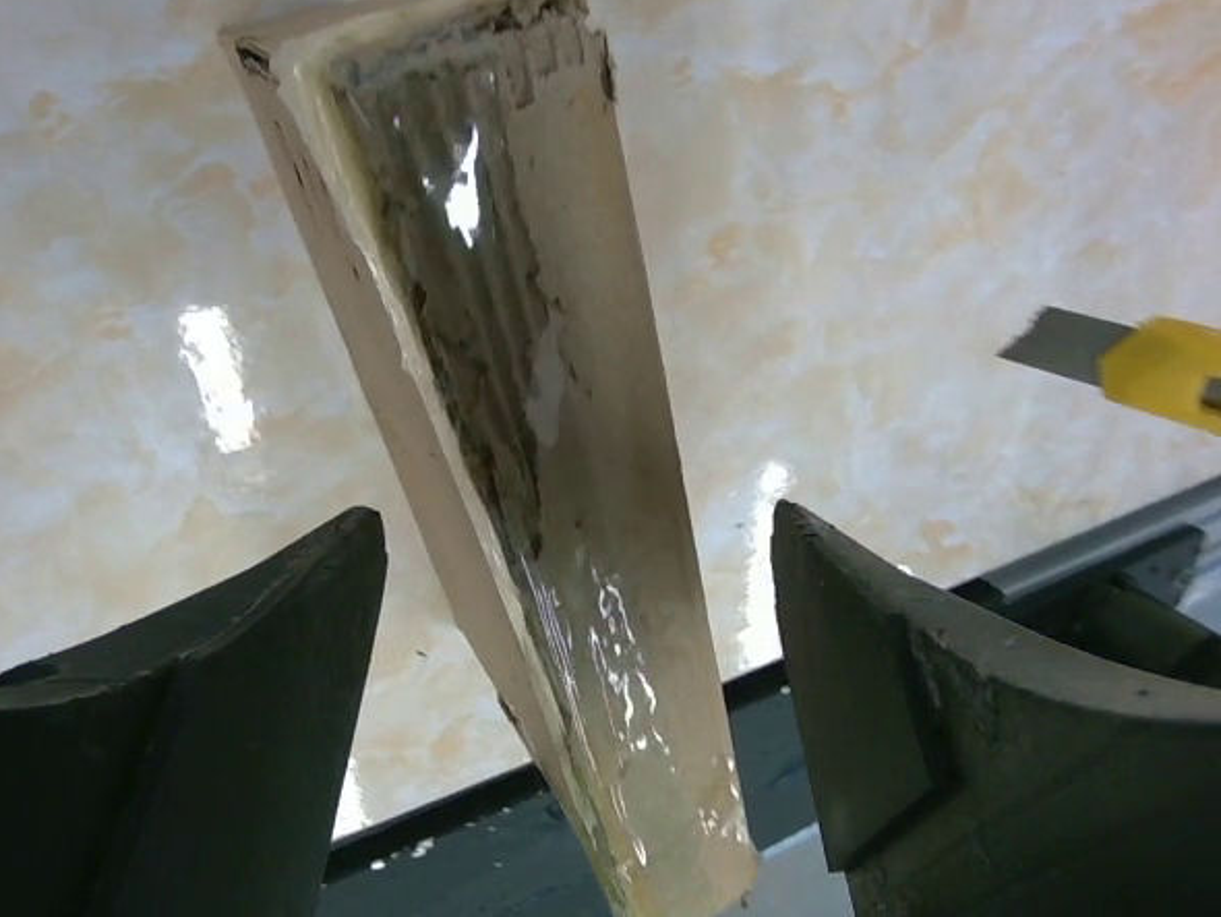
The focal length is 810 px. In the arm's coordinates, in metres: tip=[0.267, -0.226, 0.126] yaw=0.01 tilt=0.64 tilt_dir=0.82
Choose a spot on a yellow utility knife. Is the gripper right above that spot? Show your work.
Yellow utility knife: at (1159, 367)
Spot straight below the gripper: (574, 525)
Error right in the image ≈ 0.114 m
Error up in the image ≈ 0.023 m
Image right, in the arm's axes = (cos(yaw), sin(yaw)) = (cos(0.01), sin(0.01)) = (1.000, 0.010)
Image up, in the arm's axes = (-sin(yaw), cos(yaw)) = (-0.010, 1.000)
Move = error right × image right + error up × image up = 0.114 × (1.000, 0.010) + 0.023 × (-0.010, 1.000) = (0.114, 0.024) m
New position = tip + move = (0.267, -0.226) + (0.114, 0.024) = (0.381, -0.202) m
Length of the move = √(0.114² + 0.024²) = 0.116 m
Lined up (within 0.02 m)? 0.116 ≥ 0.02, so no
